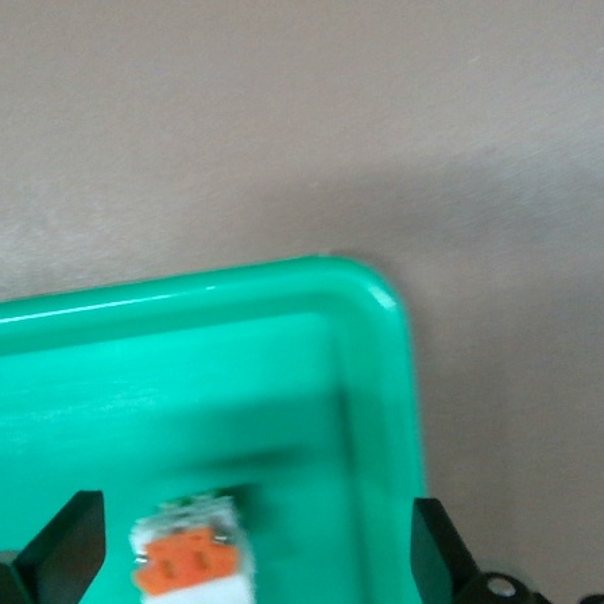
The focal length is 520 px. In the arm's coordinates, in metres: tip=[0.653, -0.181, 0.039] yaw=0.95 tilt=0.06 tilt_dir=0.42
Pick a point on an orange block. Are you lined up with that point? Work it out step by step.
Orange block: pixel (194, 568)
Going straight down, the gripper lands at: (259, 474)
Offset right in the picture ≈ -0.023 m
Offset up in the picture ≈ -0.020 m
Picture right, in the arm's axes = (cos(yaw), sin(yaw)) = (cos(0.95), sin(0.95)) = (0.582, 0.813)
Picture up, in the arm's axes = (-sin(yaw), cos(yaw)) = (-0.813, 0.582)
Move = offset right * picture right + offset up * picture up = -0.023 * (0.582, 0.813) + (-0.020) * (-0.813, 0.582) = (0.003, -0.030) m
Target = tip + move = (0.653, -0.181) + (0.003, -0.030) = (0.656, -0.211) m
Distance to move = sqrt(0.003^2 + (-0.030)^2) = 0.030 m
Lined up (within 0.02 m)? 0.030 >= 0.02, so no
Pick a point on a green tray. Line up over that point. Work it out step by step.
Green tray: pixel (19, 406)
Going straight down, the gripper lands at: (259, 474)
Offset right in the picture ≈ -0.091 m
Offset up in the picture ≈ 0.031 m
Picture right, in the arm's axes = (cos(yaw), sin(yaw)) = (cos(0.95), sin(0.95)) = (0.582, 0.813)
Picture up, in the arm's axes = (-sin(yaw), cos(yaw)) = (-0.813, 0.582)
Move = offset right * picture right + offset up * picture up = -0.091 * (0.582, 0.813) + 0.031 * (-0.813, 0.582) = (-0.078, -0.056) m
Target = tip + move = (0.653, -0.181) + (-0.078, -0.056) = (0.575, -0.237) m
Distance to move = sqrt((-0.078)^2 + (-0.056)^2) = 0.096 m
Lined up before the move (within 0.02 m)? 0.096 >= 0.02, so no
